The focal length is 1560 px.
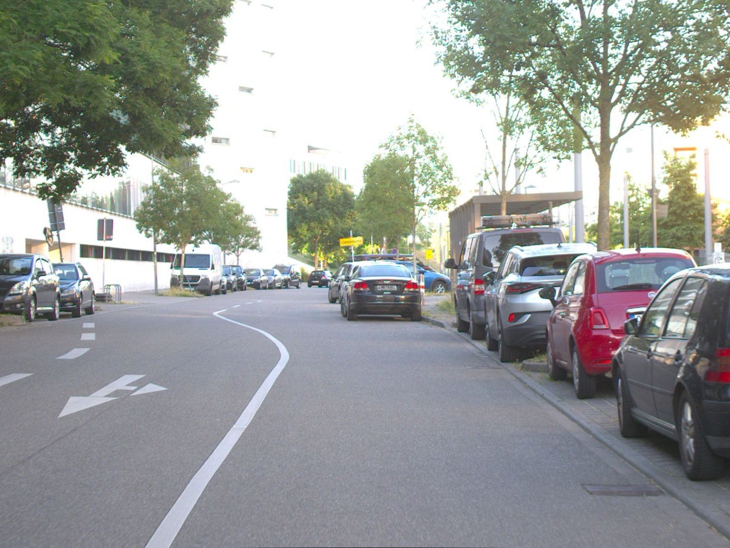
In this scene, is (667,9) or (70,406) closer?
(70,406)

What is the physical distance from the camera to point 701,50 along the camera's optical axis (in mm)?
17744

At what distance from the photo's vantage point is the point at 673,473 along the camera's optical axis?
10.9 meters

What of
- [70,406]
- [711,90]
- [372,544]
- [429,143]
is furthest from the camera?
[429,143]

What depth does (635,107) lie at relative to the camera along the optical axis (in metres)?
20.9

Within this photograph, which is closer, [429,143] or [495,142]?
[495,142]

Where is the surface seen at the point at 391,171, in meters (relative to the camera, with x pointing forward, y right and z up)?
(60.01, 1.01, 3.91)

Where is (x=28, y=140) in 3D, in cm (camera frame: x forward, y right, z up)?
(3187, -686, 270)

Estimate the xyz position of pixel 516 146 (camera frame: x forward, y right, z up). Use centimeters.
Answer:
(3310, 320, 267)

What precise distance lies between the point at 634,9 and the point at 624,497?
9.40 meters

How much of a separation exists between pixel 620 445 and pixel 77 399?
591 centimetres

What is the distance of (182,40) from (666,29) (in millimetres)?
16326

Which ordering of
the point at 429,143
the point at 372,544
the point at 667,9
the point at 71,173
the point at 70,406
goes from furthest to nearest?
the point at 429,143, the point at 71,173, the point at 667,9, the point at 70,406, the point at 372,544

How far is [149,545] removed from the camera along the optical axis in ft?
26.6

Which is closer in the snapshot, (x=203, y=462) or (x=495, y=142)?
(x=203, y=462)

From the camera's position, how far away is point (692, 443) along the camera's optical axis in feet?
34.2

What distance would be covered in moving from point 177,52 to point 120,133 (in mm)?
4629

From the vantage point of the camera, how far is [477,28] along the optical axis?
63.5 feet

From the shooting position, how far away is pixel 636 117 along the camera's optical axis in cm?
2023

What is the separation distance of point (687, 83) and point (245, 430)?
8.15 m

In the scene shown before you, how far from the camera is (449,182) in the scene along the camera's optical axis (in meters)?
59.3

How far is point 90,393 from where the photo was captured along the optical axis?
16.4m

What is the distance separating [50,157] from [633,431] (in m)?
26.8
